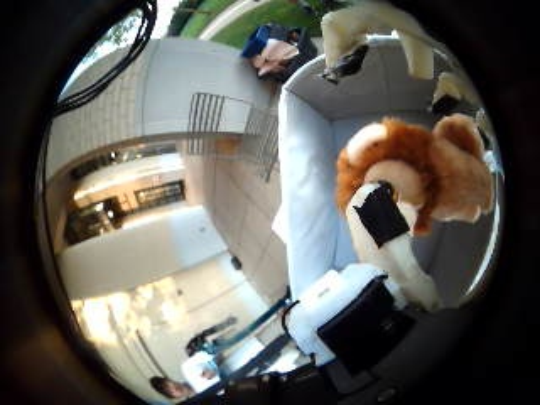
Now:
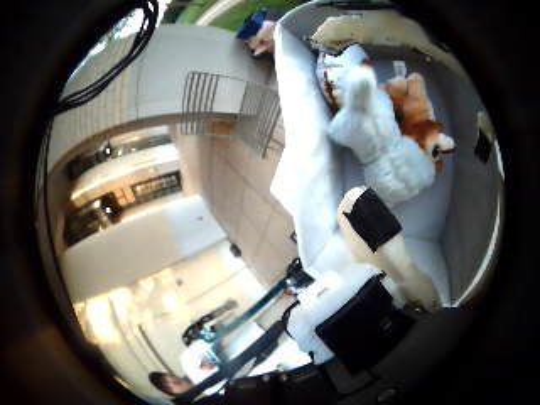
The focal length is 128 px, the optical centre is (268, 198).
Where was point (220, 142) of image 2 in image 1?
[224, 157]
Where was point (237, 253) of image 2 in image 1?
[238, 267]
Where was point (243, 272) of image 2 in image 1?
[244, 285]
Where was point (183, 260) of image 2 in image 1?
[183, 270]
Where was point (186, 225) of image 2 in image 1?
[188, 235]
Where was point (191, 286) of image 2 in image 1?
[191, 296]
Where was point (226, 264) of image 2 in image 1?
[227, 276]
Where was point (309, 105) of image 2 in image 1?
[308, 185]
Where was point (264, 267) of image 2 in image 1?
[264, 280]
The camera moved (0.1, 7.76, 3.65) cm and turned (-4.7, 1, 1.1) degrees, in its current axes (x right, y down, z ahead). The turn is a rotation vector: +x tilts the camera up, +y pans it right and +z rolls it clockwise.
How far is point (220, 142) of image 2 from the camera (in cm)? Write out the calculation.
In image 1: (224, 157)
Lens distortion: too large to triangulate
Depth by eye ≈ 206.1 cm
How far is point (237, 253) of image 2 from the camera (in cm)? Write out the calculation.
In image 1: (238, 267)
Lens distortion: too large to triangulate
Depth by eye ≈ 289.6 cm
